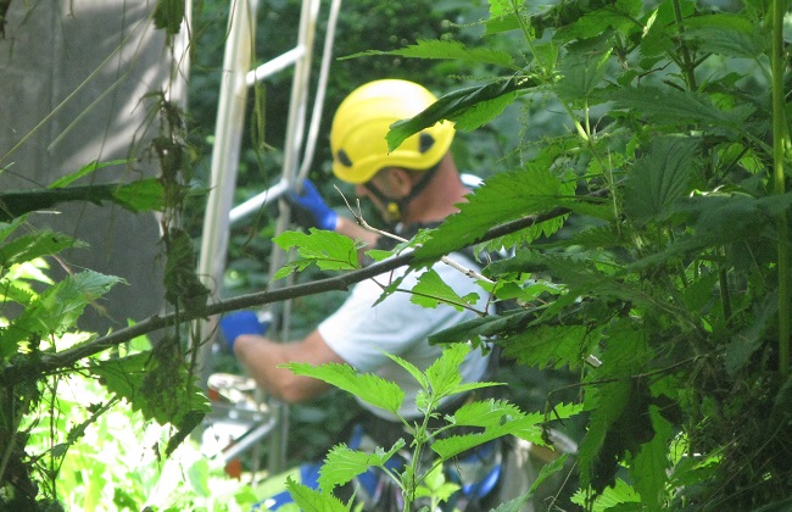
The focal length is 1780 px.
how about the man @ [399, 204], is it farther than 6.2 metres from the camera
(yes/no)

no

how about the yellow safety helmet @ [374, 127], is it farther than 2 metres from the camera
(yes/no)

yes

how about the nettle leaf @ [447, 53], is it farther than 0.9 metres from the camera
(yes/no)

yes

how about pixel [485, 94], is it farther than 2.5 metres from the camera
(yes/no)

no

